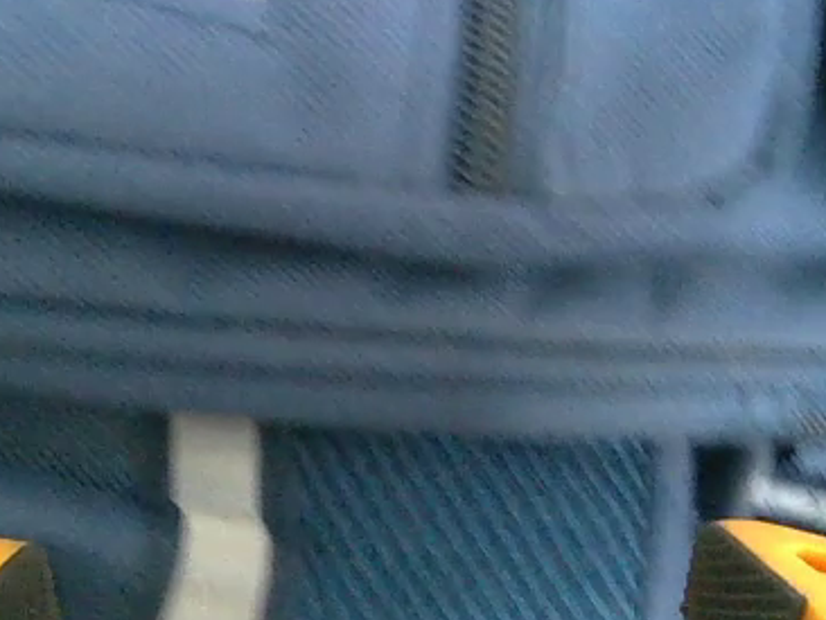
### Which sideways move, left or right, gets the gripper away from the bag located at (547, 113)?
Left.

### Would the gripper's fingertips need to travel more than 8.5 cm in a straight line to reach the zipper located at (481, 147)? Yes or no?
No.

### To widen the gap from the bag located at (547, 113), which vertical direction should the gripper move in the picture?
Down.

